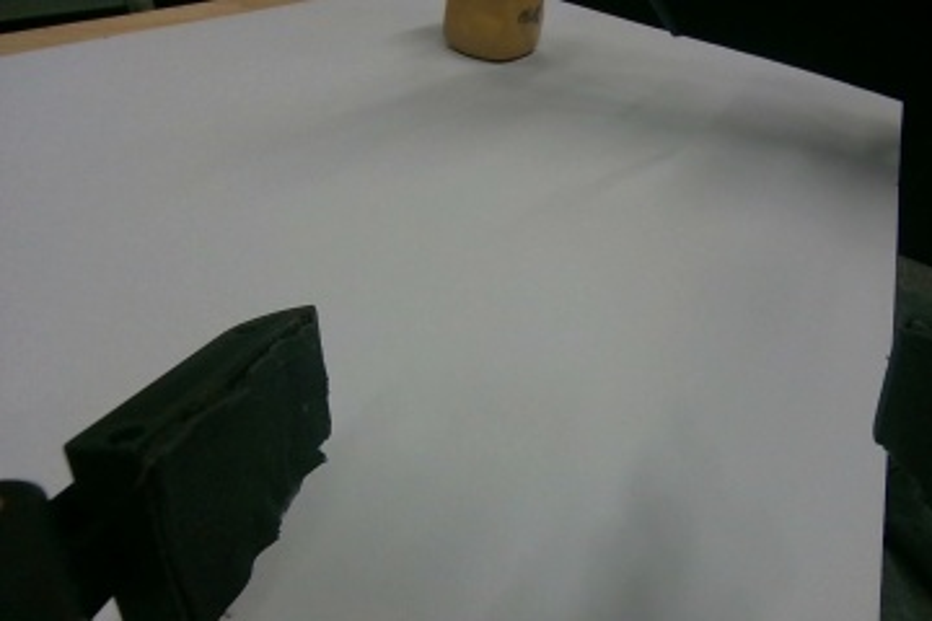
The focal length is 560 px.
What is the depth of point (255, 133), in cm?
30.5
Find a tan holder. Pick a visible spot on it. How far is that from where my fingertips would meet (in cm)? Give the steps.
Where the fingertips would meet: at (596, 348), depth ≈ 11.4 cm
Tan holder: at (493, 27), depth ≈ 42.6 cm
Ahead = object depth - fingertip depth = 42.6 - 11.4 = 31.2 cm
Right of the fingertips ≈ -5.2 cm
Down from the fingertips ≈ -22.4 cm
Distance = √(ahead² + right² + down²) = √(31.2² + (-5.2)² + (-22.4)²) = 38.8 cm
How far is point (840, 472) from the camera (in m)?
0.192
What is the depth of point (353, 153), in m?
0.305
